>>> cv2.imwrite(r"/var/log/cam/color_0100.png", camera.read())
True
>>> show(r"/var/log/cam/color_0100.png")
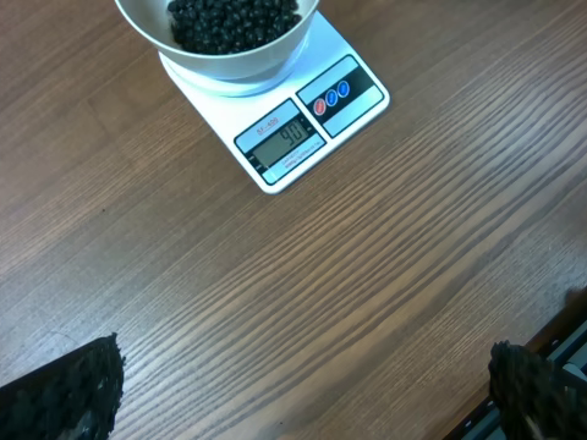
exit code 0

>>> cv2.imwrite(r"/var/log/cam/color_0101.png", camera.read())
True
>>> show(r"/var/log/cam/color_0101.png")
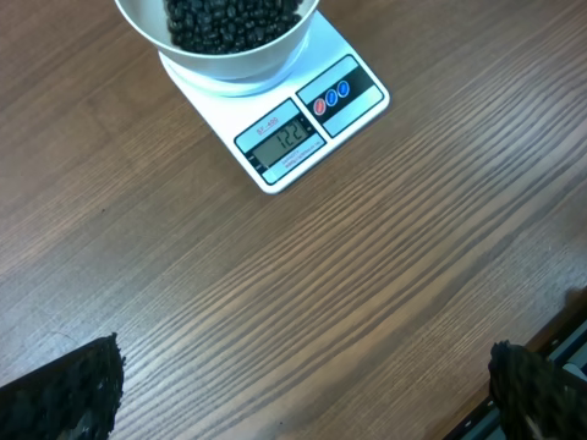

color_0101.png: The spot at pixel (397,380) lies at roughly 14 in from the camera.
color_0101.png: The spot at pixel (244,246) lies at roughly 14 in from the camera.
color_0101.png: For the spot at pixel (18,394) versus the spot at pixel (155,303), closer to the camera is the spot at pixel (18,394).
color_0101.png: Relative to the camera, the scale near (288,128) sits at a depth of 14 in.
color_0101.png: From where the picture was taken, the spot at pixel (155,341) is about 14 in away.
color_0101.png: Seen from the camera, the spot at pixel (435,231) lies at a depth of 14 in.
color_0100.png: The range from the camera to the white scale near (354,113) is 15 in.
